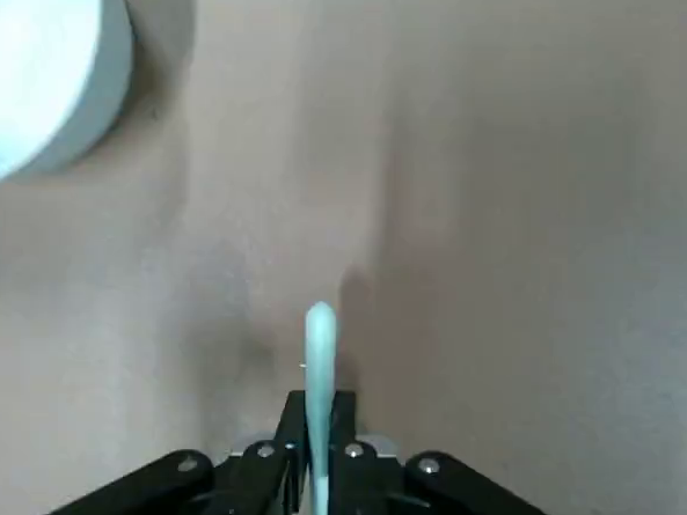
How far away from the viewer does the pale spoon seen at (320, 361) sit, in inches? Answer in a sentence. Seen from the camera, the pale spoon seen at (320, 361) lies at a depth of 5.4 inches.
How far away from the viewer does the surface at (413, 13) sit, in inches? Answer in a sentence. Seen from the camera, the surface at (413, 13) lies at a depth of 6.5 inches.
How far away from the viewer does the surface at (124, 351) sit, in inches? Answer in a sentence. Seen from the camera, the surface at (124, 351) lies at a depth of 7.0 inches.
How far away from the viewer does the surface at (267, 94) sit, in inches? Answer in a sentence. Seen from the camera, the surface at (267, 94) lies at a depth of 6.7 inches.
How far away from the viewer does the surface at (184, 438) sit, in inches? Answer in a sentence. Seen from the camera, the surface at (184, 438) lies at a depth of 7.1 inches.
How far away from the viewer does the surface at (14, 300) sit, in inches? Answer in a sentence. Seen from the camera, the surface at (14, 300) lies at a depth of 6.9 inches.
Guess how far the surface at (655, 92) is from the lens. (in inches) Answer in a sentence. The z-distance from the camera to the surface at (655, 92) is 6.6 inches.
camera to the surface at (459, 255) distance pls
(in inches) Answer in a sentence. The surface at (459, 255) appears at a camera distance of 6.8 inches.
